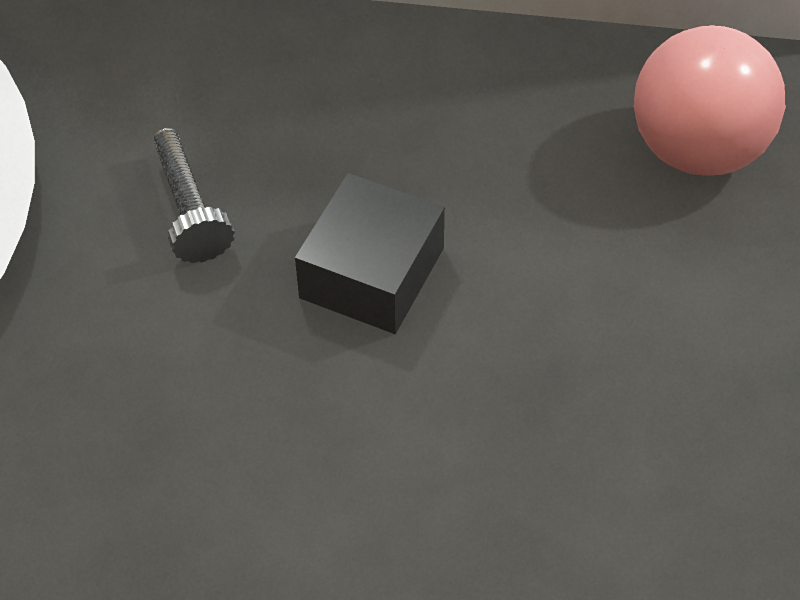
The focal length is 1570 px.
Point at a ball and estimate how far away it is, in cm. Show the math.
Location: (709, 100)
Endpoints: (634, 101), (784, 101)
Size in pixels = 784 - 634 = 150 px
Real size ≈ 5.5 cm
Distance = focal length × real size / size in pixels = 1570 × 5.5 / 150 = 57.6 cm
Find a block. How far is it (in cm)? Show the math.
Location: (370, 253)
Endpoints: (345, 315), (393, 189)
Size in pixels = √((393 - 345)² + (315 - 189)²) = 135 px
Real size ≈ 5.0 cm
Distance = focal length × real size / size in pixels = 1570 × 5.0 / 135 = 58.1 cm
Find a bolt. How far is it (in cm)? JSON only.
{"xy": [195, 221], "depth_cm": 57.4}
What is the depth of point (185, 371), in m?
0.56
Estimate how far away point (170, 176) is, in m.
0.60
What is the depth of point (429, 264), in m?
0.58
